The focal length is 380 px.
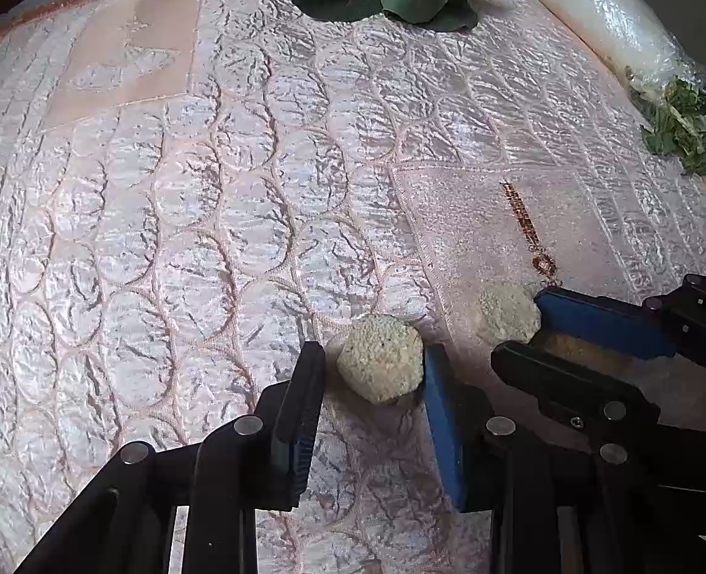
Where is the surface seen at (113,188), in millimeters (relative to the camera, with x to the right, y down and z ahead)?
(-108, -42, 143)

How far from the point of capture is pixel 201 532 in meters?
0.051

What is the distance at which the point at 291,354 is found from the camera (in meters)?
0.130

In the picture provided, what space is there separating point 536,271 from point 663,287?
8.8 centimetres

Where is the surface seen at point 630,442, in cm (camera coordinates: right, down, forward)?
(7.1, 4.2, 7.4)

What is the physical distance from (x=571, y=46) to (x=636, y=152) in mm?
103

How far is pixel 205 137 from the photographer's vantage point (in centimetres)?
15.7

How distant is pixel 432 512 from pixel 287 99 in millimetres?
187

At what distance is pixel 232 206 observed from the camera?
14.7cm

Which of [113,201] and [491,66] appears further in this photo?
[491,66]

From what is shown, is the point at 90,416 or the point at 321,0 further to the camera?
the point at 321,0

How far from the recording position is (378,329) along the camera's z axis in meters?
0.128

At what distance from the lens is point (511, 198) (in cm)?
16.2

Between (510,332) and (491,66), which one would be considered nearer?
(510,332)

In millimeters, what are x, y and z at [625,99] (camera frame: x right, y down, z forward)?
(202, -137, 205)

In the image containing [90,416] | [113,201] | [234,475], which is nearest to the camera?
[234,475]

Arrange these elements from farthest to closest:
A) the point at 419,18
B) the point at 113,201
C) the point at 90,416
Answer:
the point at 419,18, the point at 113,201, the point at 90,416

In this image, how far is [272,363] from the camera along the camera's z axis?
12.8 centimetres

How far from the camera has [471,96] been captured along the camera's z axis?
183 mm

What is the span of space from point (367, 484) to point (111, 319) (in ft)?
0.363

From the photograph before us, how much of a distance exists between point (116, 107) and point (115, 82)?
2.4cm

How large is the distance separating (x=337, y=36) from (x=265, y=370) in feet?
0.607

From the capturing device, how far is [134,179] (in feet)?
0.478
